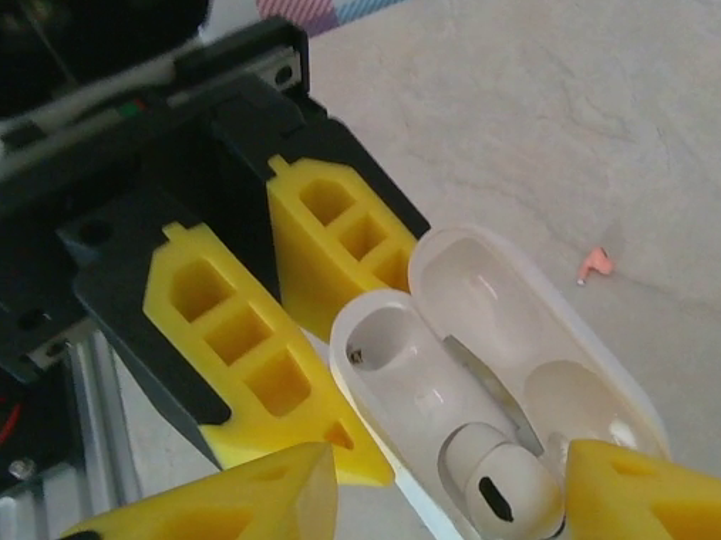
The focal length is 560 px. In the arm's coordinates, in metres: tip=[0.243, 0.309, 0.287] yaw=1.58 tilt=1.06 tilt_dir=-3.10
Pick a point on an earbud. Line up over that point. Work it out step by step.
Earbud: pixel (515, 495)
Going straight down, the gripper lands at: (450, 478)
Error right in the image ≈ 0.011 m
Error up in the image ≈ -0.004 m
Image right, in the arm's axes = (cos(yaw), sin(yaw)) = (cos(1.58), sin(1.58)) = (-0.009, 1.000)
Image up, in the arm's axes = (-sin(yaw), cos(yaw)) = (-1.000, -0.009)
Move = error right * image right + error up * image up = 0.011 * (-0.009, 1.000) + (-0.004) * (-1.000, -0.009) = (0.004, 0.011) m
Target = tip + move = (0.243, 0.309) + (0.004, 0.011) = (0.247, 0.320) m
Length of the move = sqrt(0.004^2 + 0.011^2) = 0.012 m
Already lined up (within 0.02 m)? 0.012 < 0.02, so yes
